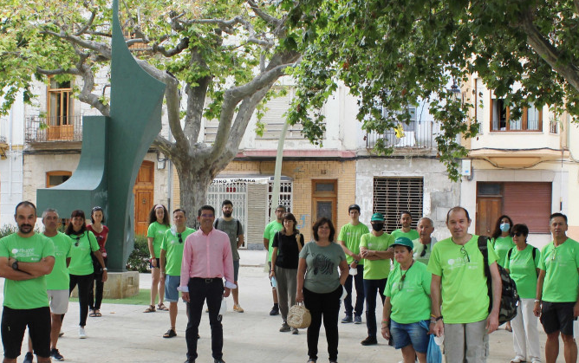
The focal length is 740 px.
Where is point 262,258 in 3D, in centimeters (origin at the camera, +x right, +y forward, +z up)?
(-89, 2393, -252)

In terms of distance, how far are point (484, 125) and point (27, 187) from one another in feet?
56.8

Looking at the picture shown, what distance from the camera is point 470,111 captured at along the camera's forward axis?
2568 cm

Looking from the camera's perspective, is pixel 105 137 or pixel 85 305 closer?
pixel 85 305

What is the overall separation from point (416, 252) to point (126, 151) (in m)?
5.78

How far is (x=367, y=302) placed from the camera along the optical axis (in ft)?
30.7

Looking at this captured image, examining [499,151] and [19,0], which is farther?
[499,151]

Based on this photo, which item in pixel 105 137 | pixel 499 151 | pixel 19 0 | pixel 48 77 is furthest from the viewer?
pixel 499 151

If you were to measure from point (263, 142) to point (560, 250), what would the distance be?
67.7ft

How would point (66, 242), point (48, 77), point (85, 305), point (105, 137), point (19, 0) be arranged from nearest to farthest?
point (66, 242)
point (85, 305)
point (105, 137)
point (19, 0)
point (48, 77)

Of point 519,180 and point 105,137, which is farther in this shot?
point 519,180

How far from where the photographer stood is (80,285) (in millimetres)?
8820

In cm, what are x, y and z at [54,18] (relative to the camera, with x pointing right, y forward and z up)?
(-488, 1515, 338)

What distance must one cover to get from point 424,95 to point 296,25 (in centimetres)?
407

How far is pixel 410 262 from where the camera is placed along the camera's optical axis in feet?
21.6

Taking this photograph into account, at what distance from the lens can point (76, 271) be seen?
8700mm

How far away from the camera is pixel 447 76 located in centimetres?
1279

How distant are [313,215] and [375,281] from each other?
17503 millimetres

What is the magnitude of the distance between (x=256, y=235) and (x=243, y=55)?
1057cm

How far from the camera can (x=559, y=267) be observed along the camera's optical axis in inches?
278

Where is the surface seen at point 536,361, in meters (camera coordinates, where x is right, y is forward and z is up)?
(2.64, 7.92, -1.92)

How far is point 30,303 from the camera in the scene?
5622 millimetres

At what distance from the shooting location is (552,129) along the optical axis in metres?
25.2
